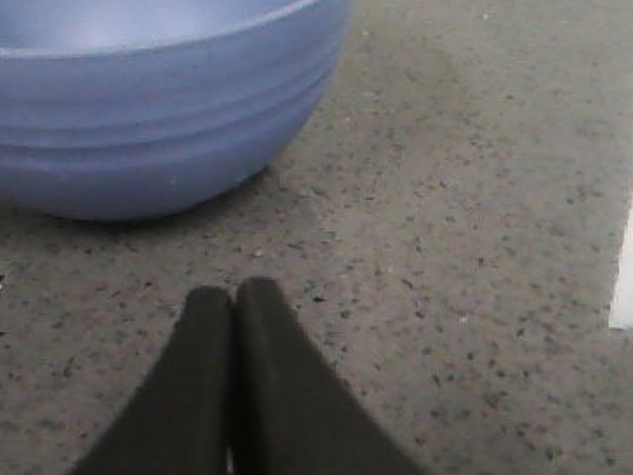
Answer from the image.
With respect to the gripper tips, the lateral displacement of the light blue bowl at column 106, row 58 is 0.029 m to the left.
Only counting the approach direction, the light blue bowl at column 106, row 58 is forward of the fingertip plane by 0.086 m.
